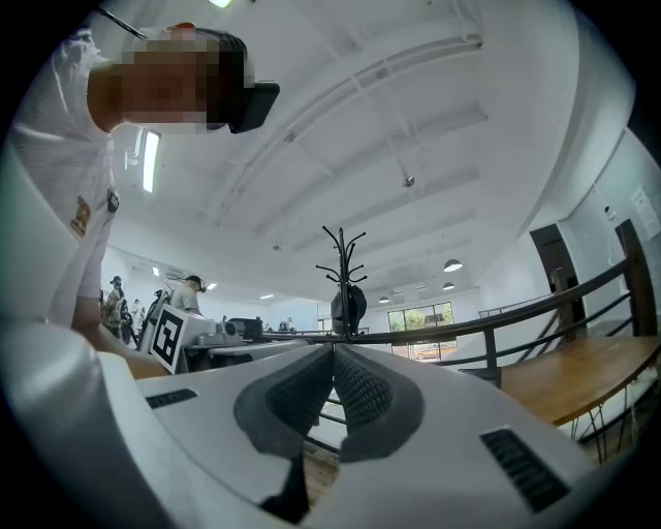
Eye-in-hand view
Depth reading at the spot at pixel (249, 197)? 3.48 m.
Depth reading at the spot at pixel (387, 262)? 6.97 m.
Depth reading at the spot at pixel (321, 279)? 7.47 m.
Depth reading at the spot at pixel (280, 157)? 2.69 m.
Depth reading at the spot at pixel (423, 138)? 2.21 m.
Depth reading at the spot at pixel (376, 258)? 6.67 m.
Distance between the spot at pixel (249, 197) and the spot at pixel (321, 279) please 4.91 m.
